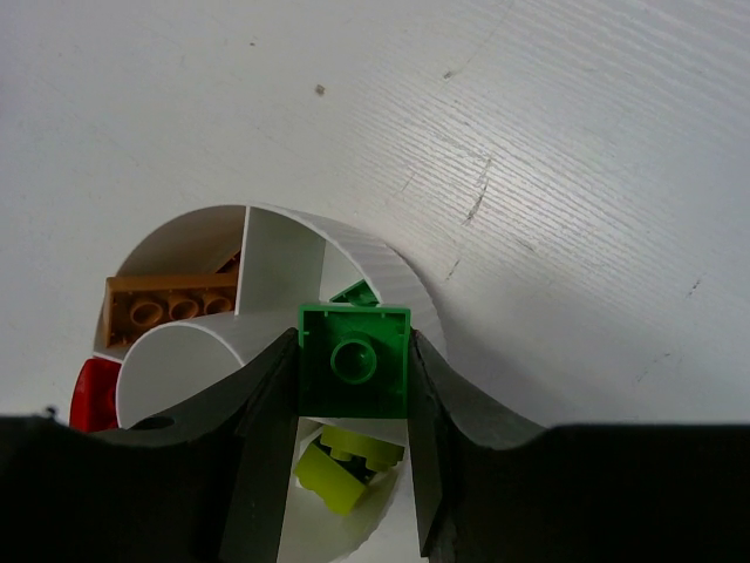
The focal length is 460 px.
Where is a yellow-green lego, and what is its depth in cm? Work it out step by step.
Position in the image: (321, 475)
Endpoints: (301, 458), (355, 503)
Size in pixels = √((355 − 301)² + (503 − 458)²) = 70 px
True size ≈ 3.1 cm
Depth = focal length × true size ÷ size in pixels = 460 × 3.1 ÷ 70 = 20.4 cm
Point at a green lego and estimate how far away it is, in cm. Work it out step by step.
Position in the image: (353, 357)
Endpoints: (352, 417), (355, 307)
Size in pixels = √((355 − 352)² + (417 − 307)²) = 110 px
True size ≈ 3.2 cm
Depth = focal length × true size ÷ size in pixels = 460 × 3.2 ÷ 110 = 13.4 cm
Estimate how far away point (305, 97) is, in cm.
26.3
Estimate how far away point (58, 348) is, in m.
0.344
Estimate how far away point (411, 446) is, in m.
0.120
